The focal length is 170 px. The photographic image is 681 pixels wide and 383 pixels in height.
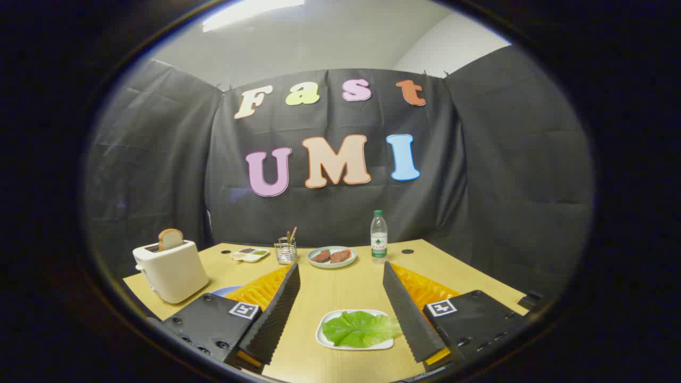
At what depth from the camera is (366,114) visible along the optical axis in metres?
1.030

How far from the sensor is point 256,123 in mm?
1058

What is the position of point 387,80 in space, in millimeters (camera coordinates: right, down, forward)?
(328, -1052, 1023)

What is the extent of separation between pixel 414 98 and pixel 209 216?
1808 mm

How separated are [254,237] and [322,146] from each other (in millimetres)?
810

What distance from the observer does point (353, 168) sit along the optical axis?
3.356ft

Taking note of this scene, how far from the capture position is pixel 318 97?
104.7cm

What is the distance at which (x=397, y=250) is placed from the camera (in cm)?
78.9

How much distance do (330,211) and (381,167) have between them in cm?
42.9

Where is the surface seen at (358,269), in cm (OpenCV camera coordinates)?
(5.3, 31.7, 62.6)

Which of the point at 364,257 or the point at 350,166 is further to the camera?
the point at 350,166

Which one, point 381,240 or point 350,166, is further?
point 350,166

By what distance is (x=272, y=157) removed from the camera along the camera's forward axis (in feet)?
3.436

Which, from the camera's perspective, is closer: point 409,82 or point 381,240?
point 381,240

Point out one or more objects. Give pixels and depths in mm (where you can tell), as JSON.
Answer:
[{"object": "table", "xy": [340, 290], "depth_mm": 471}, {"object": "toaster", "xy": [172, 270]}, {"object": "leafy greens", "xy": [359, 329], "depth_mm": 258}]

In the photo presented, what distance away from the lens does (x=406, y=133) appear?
3.327ft

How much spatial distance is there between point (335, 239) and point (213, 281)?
73.6cm

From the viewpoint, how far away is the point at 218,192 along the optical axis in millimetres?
1007
